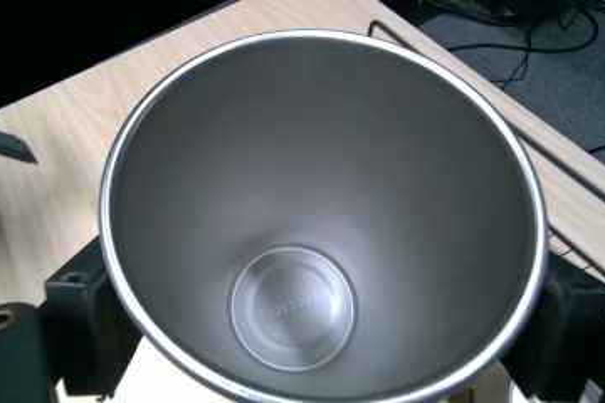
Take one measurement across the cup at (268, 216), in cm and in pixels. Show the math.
True size ≈ 7.2 cm
Opposite edges: (99, 216), (545, 216)
Size in pixels = 545 − 99 = 446 px
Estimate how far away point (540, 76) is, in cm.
123.0
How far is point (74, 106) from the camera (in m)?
0.405
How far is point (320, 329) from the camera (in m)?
0.119
